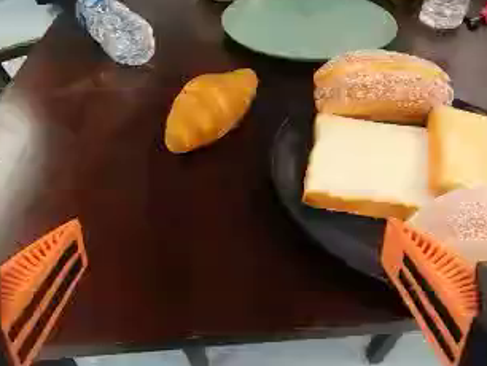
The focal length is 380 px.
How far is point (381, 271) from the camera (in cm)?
24.8
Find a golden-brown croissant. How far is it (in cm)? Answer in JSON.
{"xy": [210, 109], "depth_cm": 35.6}
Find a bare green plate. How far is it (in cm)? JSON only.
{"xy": [311, 24], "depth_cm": 56.8}
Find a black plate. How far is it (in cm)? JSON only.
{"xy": [301, 209], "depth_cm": 30.0}
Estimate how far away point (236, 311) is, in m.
0.244
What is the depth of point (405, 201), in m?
0.285
